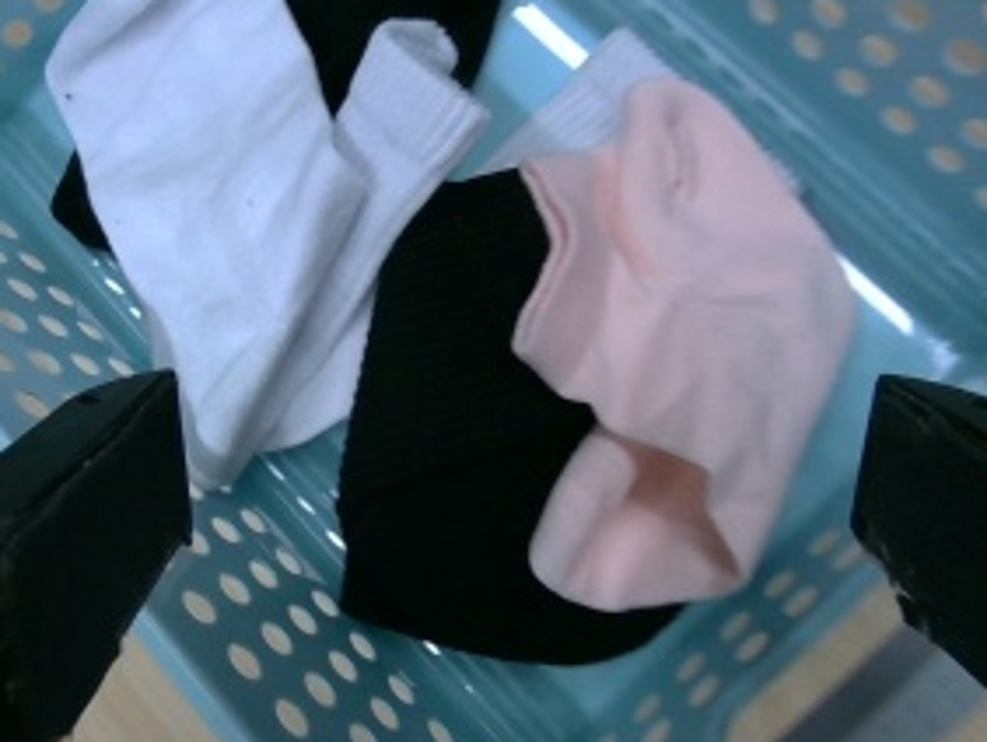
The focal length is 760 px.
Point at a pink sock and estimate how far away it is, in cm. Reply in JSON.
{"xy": [687, 341], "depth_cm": 18.5}
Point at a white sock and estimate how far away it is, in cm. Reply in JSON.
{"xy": [236, 180], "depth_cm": 21.1}
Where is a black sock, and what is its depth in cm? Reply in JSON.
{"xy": [446, 411], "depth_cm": 19.5}
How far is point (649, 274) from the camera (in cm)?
19.7
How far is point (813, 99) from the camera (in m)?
0.208
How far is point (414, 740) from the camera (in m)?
0.184
